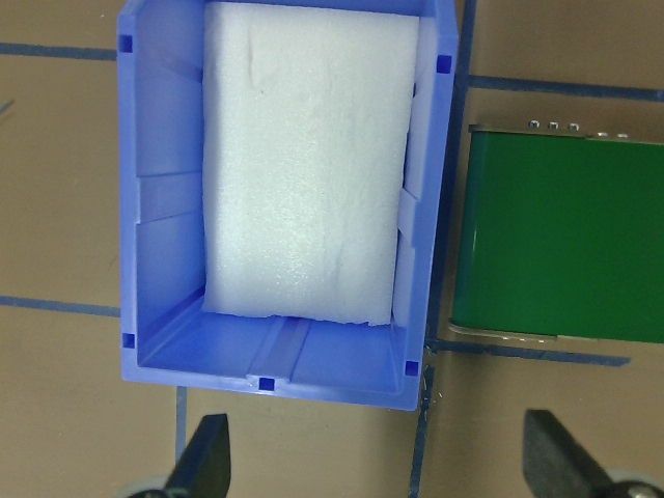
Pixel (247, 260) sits 41.8 cm from the camera.
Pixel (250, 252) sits 41.7 cm from the camera.
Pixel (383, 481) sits 48.4 cm from the camera.
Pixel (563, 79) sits 40.7 cm from the camera.
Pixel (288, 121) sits 39.6 cm from the camera.
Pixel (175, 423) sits 48.6 cm from the camera.
